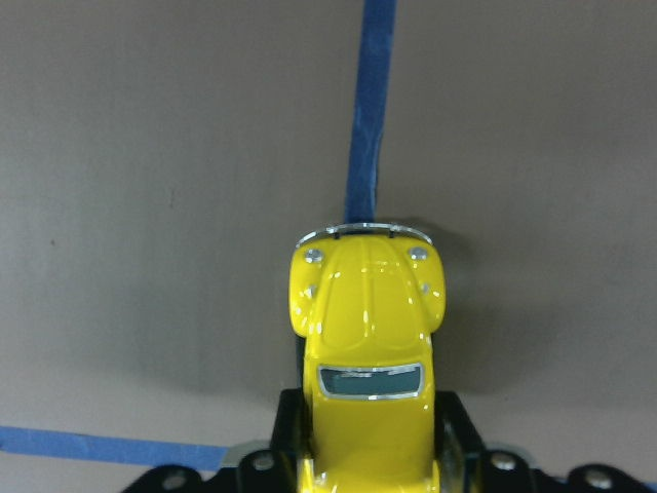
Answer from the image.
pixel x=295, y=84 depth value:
0.150 metres
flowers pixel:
Not in view
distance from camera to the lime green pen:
Can't see any lime green pen
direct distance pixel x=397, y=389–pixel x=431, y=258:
0.040 metres
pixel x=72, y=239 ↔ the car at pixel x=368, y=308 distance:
0.100 metres
